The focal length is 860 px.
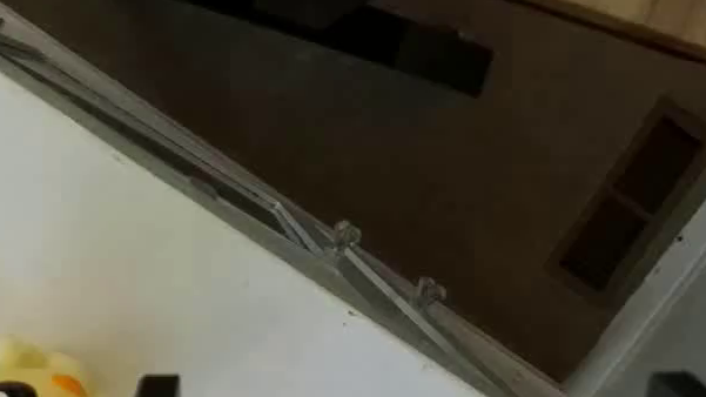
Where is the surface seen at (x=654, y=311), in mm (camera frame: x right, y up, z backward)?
(505, -195, -1513)

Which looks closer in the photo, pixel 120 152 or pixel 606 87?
pixel 120 152

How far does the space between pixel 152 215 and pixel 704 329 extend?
137.1 cm

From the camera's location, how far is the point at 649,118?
1489 millimetres

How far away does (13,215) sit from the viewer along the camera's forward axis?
28.4 centimetres

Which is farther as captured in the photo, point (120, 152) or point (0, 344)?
point (120, 152)

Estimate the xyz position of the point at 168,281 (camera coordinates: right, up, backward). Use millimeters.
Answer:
(-65, -29, -295)

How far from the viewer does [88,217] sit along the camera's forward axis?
0.29m

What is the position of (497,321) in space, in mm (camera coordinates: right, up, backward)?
(243, -211, -1490)

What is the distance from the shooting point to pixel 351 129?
1405mm

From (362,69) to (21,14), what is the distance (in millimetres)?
528

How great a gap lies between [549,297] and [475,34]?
17.92 inches

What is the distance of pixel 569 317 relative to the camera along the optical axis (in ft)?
4.96

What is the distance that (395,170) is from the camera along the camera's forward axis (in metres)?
1.43

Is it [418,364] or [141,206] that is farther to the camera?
[418,364]

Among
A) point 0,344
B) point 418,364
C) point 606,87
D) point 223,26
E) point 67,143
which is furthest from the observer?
point 606,87

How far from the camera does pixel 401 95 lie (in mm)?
1411

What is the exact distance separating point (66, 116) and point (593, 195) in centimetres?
130.1

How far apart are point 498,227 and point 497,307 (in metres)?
0.14

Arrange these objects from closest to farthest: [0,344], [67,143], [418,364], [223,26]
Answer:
[0,344], [67,143], [418,364], [223,26]

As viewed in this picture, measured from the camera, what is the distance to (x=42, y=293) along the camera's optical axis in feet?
0.95

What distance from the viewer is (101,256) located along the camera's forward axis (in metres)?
0.29

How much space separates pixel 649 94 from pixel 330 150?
52.4 cm
